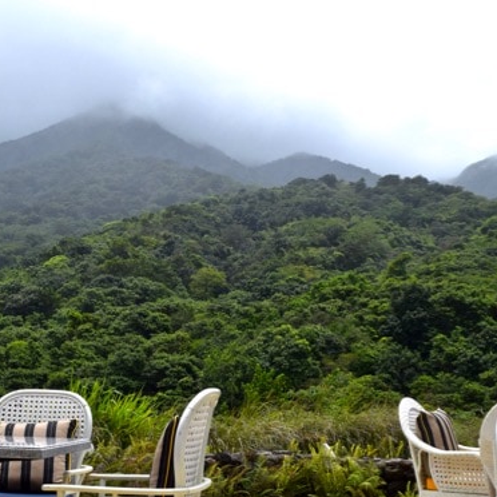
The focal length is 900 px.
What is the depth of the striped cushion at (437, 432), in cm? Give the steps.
Endpoints: (422, 408), (458, 449)
Real size: about 33.8 cm
Size in pixels = sqrt((458 - 422)^2 + (449 - 408)^2) = 55 px
Distance from the camera = focal length * real size / size in pixels = 900 * 33.8 / 55 = 553.1 cm
